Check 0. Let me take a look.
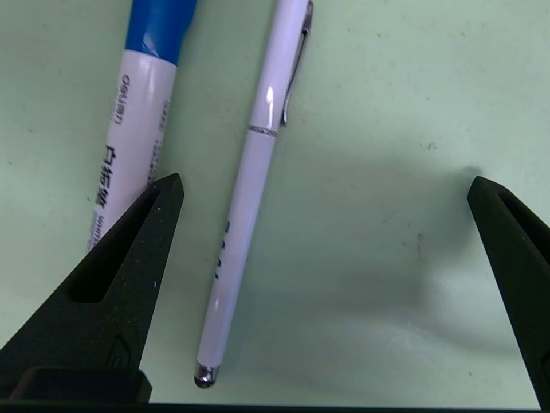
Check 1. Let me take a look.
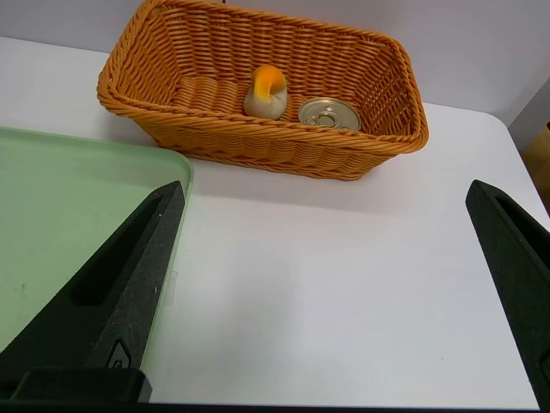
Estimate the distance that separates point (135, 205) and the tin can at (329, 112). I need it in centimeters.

21.8

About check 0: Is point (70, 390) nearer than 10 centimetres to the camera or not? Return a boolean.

true

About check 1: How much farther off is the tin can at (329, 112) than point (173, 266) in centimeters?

7.8

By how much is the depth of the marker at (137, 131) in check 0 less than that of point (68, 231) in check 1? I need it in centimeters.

21.8

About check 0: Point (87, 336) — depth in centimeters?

7.1

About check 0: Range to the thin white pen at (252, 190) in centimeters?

11.5

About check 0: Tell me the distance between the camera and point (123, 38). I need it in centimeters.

11.5

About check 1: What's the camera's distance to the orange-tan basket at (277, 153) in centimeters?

36.2

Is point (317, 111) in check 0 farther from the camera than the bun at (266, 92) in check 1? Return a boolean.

false

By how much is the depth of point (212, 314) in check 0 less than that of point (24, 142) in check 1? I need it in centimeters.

26.0

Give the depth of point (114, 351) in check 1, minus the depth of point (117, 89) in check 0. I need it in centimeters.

-2.8

